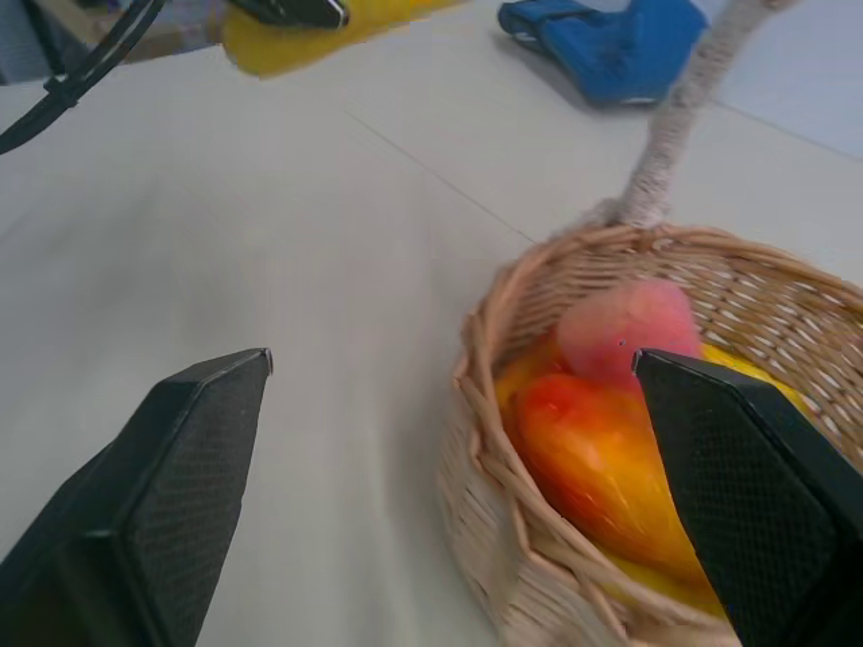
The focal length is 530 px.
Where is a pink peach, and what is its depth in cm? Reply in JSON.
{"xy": [627, 330], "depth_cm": 22.2}
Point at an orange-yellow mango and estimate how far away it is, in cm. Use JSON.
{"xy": [593, 460], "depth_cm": 19.1}
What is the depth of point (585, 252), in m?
0.27
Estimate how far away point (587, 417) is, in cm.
20.4
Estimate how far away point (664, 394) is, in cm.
9.2
